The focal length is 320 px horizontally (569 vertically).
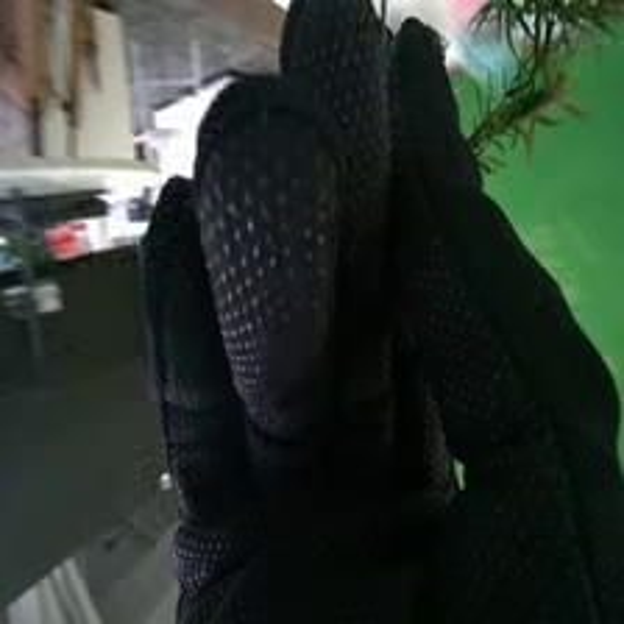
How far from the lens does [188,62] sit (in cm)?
265.8

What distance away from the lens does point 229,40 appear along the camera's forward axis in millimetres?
2514

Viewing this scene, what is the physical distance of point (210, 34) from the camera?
93.81 inches

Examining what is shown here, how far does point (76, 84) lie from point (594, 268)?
151.5cm

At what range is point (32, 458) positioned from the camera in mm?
619

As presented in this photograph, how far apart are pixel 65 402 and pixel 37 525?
0.472 feet

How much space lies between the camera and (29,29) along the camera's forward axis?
53.4cm

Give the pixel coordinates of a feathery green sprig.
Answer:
[527,96]

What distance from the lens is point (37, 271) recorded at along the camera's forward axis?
1.923 ft

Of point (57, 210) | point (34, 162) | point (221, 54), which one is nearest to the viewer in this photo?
point (34, 162)

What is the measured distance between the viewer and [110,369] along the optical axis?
722 mm

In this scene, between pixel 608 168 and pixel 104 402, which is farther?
pixel 608 168

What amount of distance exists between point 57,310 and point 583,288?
147.2 cm

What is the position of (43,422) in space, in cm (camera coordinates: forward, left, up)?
(62.7, 54.7, -12.7)

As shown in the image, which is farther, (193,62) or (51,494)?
(193,62)

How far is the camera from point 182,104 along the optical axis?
10.500ft

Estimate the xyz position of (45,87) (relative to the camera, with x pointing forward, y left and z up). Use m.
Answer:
(0.565, 0.487, 0.226)

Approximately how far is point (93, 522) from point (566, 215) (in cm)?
145.2
